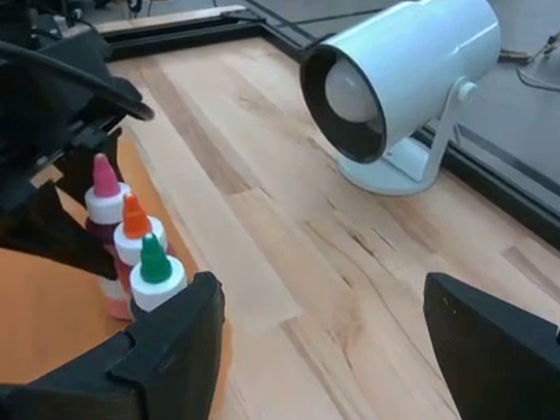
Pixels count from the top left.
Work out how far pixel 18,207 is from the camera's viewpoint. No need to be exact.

around 9 in

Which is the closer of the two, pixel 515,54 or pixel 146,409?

pixel 146,409

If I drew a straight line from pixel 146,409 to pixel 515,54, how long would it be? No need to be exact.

around 136 in

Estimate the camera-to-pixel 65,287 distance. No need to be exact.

around 13 in

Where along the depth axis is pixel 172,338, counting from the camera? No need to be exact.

around 3 in

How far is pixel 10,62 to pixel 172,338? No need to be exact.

around 8 in

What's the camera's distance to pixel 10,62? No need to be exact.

around 9 in

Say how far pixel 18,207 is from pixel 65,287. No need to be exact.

around 5 in

